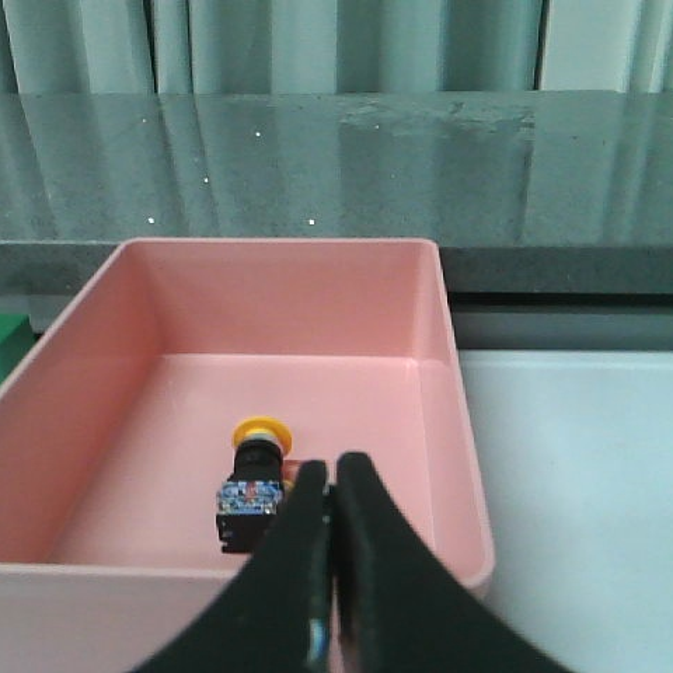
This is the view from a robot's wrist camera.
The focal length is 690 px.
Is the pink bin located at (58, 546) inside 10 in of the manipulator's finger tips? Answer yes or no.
No.
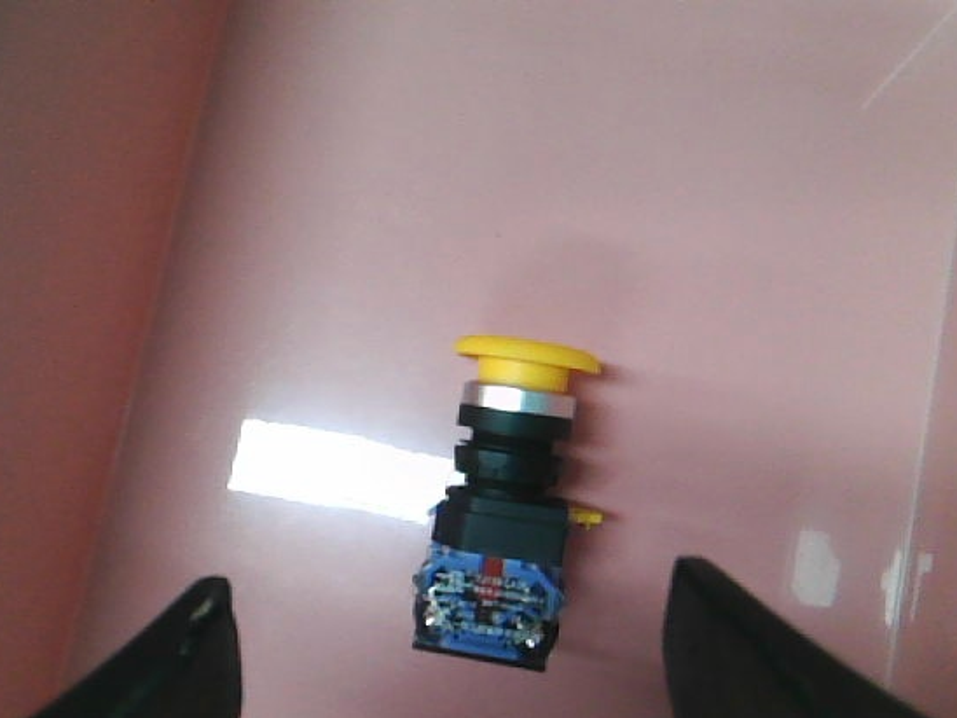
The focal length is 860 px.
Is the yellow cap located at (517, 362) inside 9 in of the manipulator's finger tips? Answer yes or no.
Yes.
